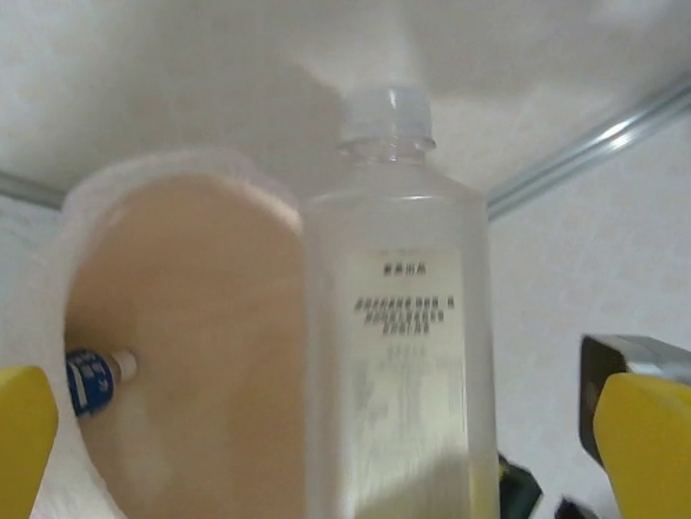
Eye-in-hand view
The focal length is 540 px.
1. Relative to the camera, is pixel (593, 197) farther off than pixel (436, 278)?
Yes
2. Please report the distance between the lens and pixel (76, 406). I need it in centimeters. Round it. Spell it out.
Forty-six centimetres
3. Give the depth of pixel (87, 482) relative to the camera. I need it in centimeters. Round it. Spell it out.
Twenty-two centimetres
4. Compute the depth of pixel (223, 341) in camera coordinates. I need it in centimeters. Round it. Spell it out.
Fifty-one centimetres
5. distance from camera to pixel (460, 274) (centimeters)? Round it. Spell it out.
Sixteen centimetres
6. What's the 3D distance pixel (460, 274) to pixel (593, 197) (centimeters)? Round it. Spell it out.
Seventy-one centimetres
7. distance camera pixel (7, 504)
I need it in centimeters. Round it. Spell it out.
Eight centimetres
